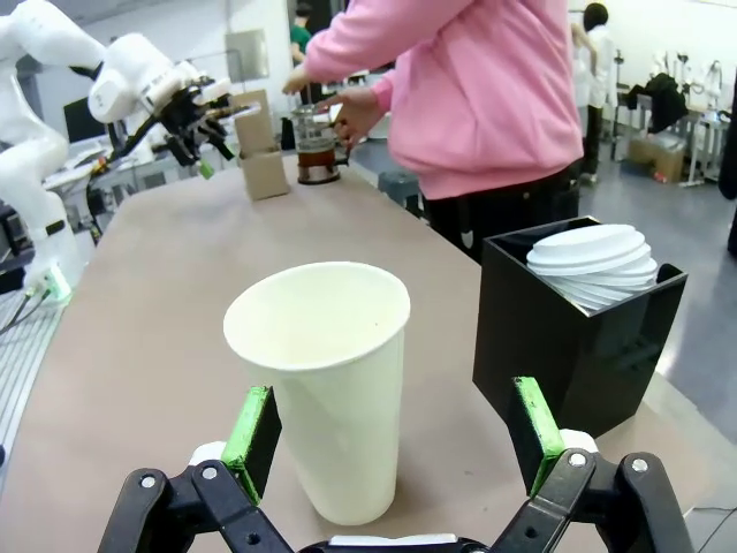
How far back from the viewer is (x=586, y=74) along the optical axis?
263.0 centimetres

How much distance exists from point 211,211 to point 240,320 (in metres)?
0.708

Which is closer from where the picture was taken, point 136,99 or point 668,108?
point 136,99

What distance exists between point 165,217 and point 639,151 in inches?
187.99

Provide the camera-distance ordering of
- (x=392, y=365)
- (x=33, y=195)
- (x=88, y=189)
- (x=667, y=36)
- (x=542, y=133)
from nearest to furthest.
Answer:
(x=392, y=365) → (x=542, y=133) → (x=33, y=195) → (x=88, y=189) → (x=667, y=36)

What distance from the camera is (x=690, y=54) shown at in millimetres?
3716

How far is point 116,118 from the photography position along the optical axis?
0.680 m

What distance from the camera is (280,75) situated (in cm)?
604.4

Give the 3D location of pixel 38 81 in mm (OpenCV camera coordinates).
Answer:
(-4873, -3011, 4261)

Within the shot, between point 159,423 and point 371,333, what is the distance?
0.824 ft

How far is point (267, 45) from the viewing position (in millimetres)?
5738

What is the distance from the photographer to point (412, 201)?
2602 mm

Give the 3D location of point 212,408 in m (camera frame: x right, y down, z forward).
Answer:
(-0.145, 0.115, 0.364)

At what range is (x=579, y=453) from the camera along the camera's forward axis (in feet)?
0.293

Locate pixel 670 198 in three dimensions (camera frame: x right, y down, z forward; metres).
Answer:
(2.850, -0.811, 3.176)

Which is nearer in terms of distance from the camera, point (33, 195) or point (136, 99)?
point (136, 99)

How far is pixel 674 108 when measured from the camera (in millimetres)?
3166

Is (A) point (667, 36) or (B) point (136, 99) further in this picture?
(A) point (667, 36)

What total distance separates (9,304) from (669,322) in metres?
1.360

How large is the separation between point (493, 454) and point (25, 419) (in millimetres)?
490

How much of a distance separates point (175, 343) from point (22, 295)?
0.869 metres

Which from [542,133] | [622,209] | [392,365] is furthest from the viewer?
[622,209]

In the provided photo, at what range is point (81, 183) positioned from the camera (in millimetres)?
2018
